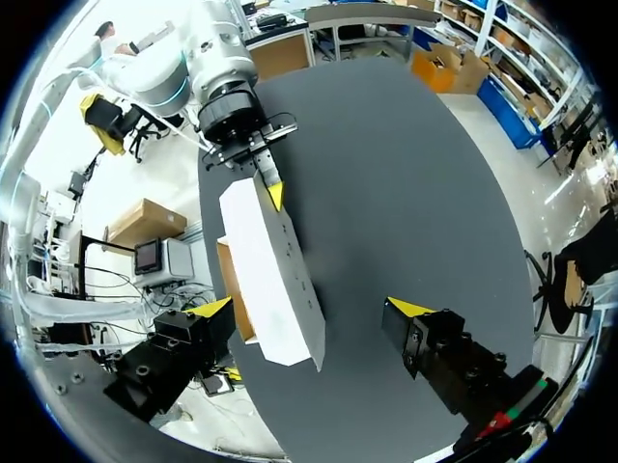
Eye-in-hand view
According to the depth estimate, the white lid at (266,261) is 0.175 metres from the camera.
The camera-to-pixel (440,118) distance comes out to 0.393 metres.
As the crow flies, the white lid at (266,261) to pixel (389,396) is 0.355 metres.
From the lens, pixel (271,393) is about 0.302 metres away.
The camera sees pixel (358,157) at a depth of 0.391 metres.
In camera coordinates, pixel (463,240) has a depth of 0.318 metres.
